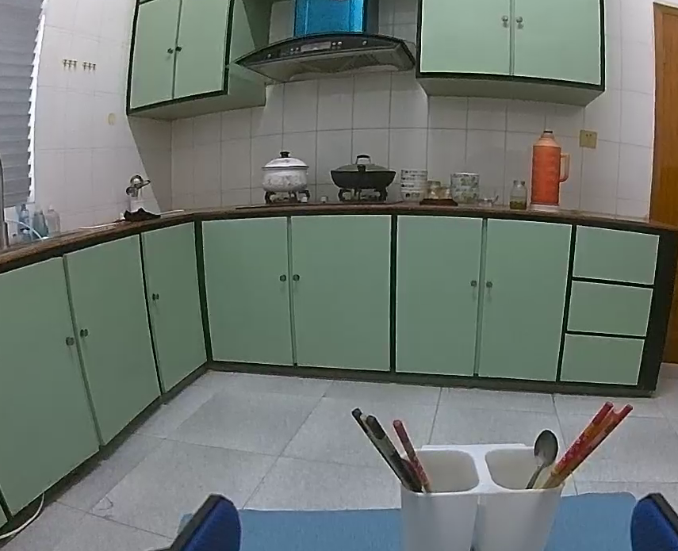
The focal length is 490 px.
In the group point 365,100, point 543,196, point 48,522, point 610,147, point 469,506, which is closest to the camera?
point 469,506

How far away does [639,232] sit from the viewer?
1.703 metres

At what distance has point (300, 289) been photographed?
85.71 inches

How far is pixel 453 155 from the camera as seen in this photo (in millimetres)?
2396

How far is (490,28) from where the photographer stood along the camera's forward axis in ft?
5.965

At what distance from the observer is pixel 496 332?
195.8cm

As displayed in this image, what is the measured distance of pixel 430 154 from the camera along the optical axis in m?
2.428

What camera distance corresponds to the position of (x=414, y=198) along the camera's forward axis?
2105 mm

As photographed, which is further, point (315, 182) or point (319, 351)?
point (315, 182)

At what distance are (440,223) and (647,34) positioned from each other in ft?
5.214

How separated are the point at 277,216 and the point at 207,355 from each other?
79.2cm

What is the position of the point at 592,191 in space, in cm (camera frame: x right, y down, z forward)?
(125.2, -47.4, 221.9)

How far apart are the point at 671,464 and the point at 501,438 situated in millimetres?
631

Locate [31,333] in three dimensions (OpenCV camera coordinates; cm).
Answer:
(-95.7, 12.1, 127.7)

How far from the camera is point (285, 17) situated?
248.6 cm

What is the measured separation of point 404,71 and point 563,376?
170.2 centimetres

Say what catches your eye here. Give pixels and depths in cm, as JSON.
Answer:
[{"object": "white two-compartment utensil holder", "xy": [480, 514], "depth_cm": 38.4}, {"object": "metal spoon", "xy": [544, 453], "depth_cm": 41.4}]

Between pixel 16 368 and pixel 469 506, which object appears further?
pixel 16 368
